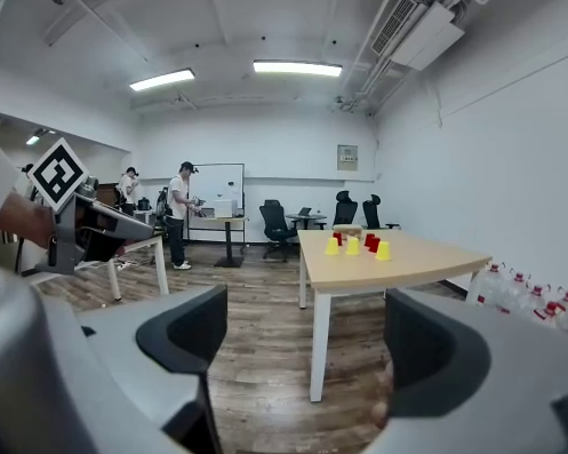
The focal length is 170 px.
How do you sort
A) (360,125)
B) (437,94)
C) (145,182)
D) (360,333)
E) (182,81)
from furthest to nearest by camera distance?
(145,182) → (360,125) → (182,81) → (437,94) → (360,333)

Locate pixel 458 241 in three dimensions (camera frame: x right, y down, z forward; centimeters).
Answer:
(192.6, 22.8, 137.4)

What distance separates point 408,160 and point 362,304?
7.419 feet

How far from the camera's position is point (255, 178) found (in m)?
3.460

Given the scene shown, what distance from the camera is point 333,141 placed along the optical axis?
3210 millimetres

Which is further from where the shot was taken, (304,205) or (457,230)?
(304,205)

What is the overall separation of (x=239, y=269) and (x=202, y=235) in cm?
163.7

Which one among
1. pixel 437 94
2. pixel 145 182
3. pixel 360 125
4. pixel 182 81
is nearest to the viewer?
pixel 437 94

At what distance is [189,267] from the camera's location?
239.1 centimetres

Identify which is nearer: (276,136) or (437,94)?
(437,94)

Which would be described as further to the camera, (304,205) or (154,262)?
(304,205)

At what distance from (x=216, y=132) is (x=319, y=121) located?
223.0 centimetres

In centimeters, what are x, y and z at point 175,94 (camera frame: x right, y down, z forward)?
(-235.6, -266.7, 269.2)

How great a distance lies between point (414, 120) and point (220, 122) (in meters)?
3.724

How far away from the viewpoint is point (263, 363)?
0.973 metres

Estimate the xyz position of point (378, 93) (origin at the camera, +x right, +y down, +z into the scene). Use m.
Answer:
(1.804, -2.565, 2.430)

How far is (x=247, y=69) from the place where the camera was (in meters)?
2.201

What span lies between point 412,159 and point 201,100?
4.072m

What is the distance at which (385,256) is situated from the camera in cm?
71.7

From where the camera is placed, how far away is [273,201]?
11.250 feet

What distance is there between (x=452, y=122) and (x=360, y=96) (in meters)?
1.907

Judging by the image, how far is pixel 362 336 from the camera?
114.2 cm

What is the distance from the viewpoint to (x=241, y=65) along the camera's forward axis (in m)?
2.107
